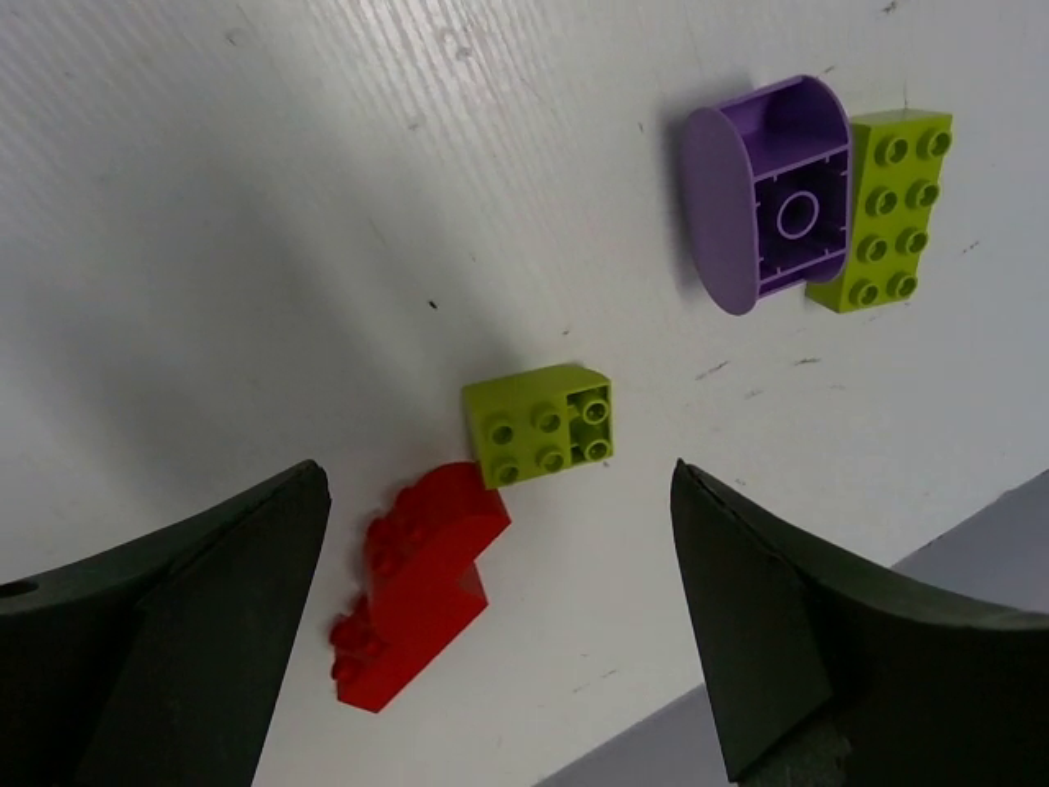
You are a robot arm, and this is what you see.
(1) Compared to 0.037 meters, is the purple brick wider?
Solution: yes
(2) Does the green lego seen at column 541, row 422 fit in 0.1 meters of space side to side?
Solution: yes
